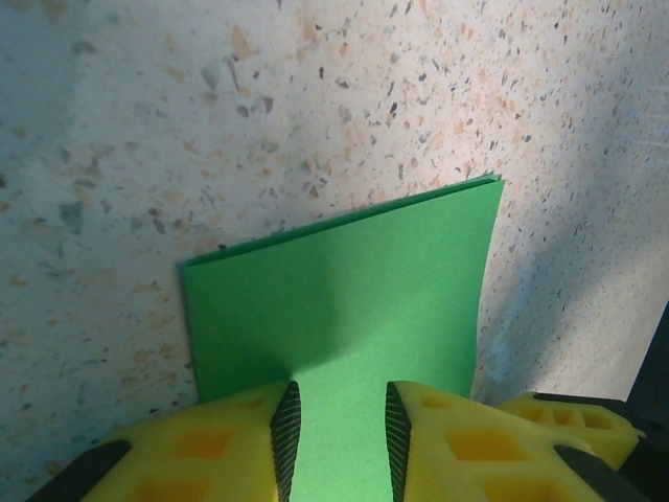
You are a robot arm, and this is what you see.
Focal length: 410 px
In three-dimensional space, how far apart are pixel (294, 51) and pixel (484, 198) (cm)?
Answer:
7.6
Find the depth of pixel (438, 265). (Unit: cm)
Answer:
11.6
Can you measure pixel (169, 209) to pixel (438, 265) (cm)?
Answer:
7.8
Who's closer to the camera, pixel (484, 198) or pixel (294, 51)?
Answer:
pixel (294, 51)
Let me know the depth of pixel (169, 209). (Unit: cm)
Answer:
6.2
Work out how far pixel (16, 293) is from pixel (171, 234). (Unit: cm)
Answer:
2.1
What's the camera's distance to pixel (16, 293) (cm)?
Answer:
5.2
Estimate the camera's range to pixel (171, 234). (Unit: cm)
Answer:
6.4
